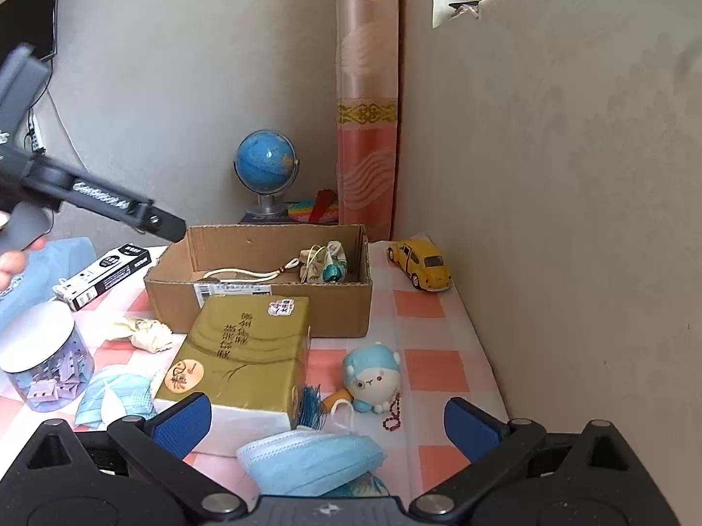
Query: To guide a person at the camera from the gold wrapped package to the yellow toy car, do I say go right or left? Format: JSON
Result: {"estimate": "right"}
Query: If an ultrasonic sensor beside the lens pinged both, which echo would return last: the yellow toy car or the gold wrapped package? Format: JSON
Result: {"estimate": "the yellow toy car"}
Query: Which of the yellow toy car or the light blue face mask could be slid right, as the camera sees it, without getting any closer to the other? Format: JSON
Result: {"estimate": "the yellow toy car"}
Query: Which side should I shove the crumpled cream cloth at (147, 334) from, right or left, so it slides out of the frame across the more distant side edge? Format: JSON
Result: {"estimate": "left"}
